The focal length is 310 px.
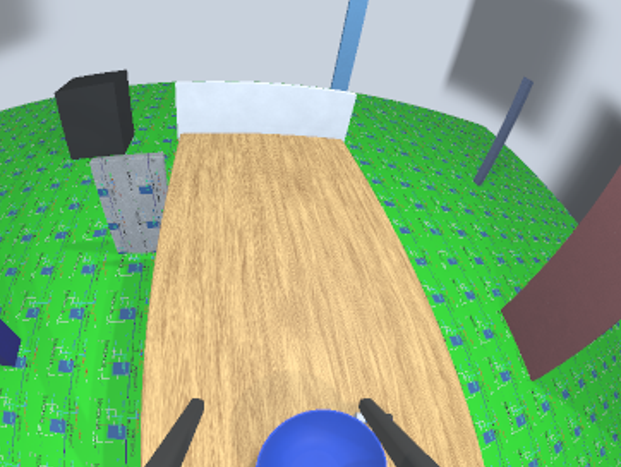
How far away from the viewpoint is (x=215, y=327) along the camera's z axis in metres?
0.512

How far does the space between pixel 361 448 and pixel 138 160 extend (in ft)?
4.119

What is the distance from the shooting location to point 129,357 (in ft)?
3.546

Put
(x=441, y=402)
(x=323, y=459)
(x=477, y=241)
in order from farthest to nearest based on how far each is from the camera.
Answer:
(x=477, y=241) > (x=441, y=402) > (x=323, y=459)

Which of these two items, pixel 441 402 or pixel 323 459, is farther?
pixel 441 402

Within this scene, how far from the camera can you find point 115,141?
2036 mm

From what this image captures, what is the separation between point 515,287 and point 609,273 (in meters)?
0.959

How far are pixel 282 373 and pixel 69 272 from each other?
1478mm

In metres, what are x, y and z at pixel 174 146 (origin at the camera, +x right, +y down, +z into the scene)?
(-1.088, -0.736, 2.312)

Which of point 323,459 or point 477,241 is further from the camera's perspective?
point 477,241

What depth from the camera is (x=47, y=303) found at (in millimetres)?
1130

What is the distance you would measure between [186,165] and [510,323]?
78.01 inches

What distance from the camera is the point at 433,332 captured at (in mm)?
604

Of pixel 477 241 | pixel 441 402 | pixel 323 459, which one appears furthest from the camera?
pixel 477 241

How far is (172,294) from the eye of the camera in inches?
21.20

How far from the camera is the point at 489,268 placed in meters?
2.031

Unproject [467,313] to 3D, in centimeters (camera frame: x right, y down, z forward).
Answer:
(95.9, 44.7, 167.6)

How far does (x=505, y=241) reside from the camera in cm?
235.5

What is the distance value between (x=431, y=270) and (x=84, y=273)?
2.019 meters

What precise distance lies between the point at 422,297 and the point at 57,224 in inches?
80.02

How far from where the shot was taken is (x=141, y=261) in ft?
4.767

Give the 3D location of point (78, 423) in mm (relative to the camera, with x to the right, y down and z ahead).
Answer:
(-905, 733, 809)
